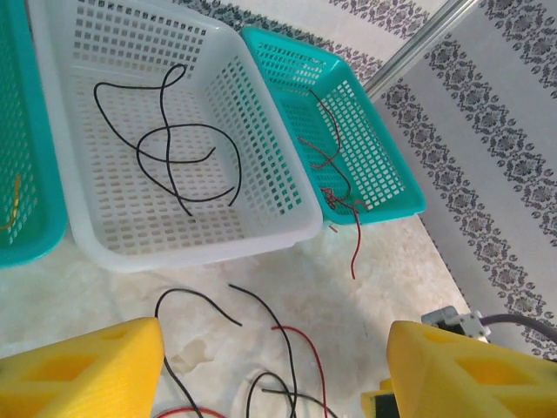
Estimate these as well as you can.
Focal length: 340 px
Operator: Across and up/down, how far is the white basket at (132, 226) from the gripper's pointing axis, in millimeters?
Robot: left by 158 / down by 109
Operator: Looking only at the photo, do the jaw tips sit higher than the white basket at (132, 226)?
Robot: no
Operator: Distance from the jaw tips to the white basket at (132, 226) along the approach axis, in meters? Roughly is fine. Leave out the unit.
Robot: 0.26
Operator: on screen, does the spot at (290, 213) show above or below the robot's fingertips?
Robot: above
